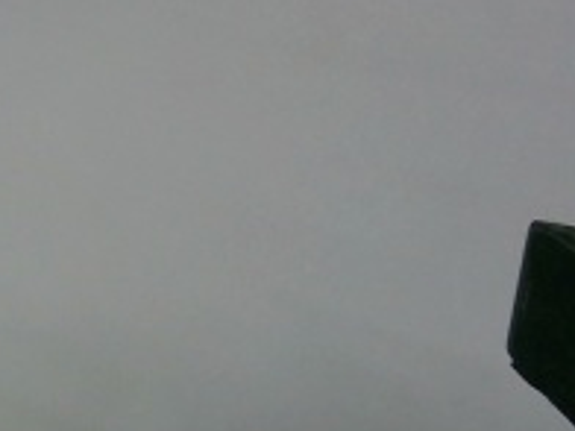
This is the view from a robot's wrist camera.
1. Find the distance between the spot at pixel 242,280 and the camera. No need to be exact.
Roughly 19cm
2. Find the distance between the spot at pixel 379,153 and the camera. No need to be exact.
Roughly 23cm
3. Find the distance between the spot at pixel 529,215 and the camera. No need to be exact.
Roughly 21cm
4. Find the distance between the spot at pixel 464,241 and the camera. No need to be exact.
Roughly 21cm
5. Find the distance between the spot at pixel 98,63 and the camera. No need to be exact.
Roughly 26cm
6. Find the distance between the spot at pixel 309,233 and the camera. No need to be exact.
Roughly 20cm
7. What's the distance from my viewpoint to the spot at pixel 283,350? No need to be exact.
Roughly 18cm
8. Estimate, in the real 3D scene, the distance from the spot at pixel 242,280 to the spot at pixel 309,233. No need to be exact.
Roughly 3cm
